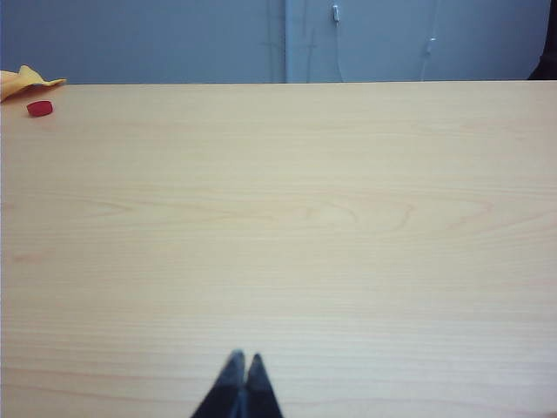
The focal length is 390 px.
Let me know the depth of point (493,32). (Unit: m)
approximately 1.704 m

which is nearer, point (116,374) or point (202,161)
point (116,374)

please estimate depth for point (24,21)
(Unit: m)
approximately 1.729 m

How much distance separates the camera from point (245,45)? (Unit: m)
approximately 1.772 m

Check whether the distance from the camera to point (365,253) is below 0.2 m.
no

Estimate depth: point (240,140). (Unit: m)
approximately 0.500 m

